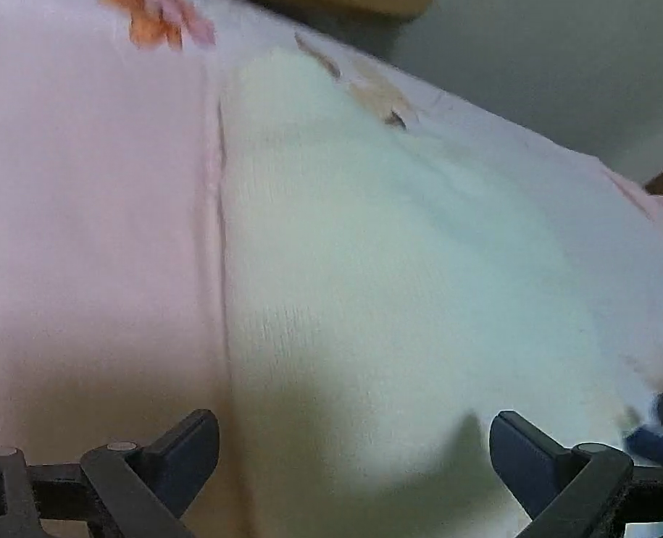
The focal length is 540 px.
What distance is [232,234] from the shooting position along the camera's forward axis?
0.651 ft

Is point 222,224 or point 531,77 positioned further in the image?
point 531,77

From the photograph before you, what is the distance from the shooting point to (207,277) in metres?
0.19

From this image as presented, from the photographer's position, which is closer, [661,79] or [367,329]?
[367,329]

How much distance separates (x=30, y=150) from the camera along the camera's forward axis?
17.2 centimetres

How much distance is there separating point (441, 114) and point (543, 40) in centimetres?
104.9

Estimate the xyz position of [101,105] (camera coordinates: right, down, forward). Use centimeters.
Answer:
(-9.5, -6.8, 20.4)

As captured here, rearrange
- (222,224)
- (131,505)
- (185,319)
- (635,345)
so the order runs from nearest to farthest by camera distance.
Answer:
1. (131,505)
2. (185,319)
3. (222,224)
4. (635,345)

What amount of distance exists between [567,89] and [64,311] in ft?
5.01

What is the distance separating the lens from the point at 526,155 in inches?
18.33

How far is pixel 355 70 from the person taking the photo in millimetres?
350

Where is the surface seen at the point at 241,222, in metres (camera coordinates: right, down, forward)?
(-0.033, -0.017, 0.199)

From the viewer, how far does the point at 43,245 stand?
15.9cm

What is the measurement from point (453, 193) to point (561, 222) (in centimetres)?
24.4

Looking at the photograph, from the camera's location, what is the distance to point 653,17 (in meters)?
1.16

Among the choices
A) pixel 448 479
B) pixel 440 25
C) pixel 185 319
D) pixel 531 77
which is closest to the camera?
pixel 448 479

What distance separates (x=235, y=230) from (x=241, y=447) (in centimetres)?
8.0

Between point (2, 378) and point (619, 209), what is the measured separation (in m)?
0.61

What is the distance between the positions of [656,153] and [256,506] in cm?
196.2

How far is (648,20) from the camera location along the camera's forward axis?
1.17 m

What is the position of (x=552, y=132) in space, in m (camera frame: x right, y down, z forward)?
(0.667, -0.419, 1.523)

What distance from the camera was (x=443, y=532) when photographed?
0.14 m

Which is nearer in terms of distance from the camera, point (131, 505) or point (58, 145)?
point (131, 505)
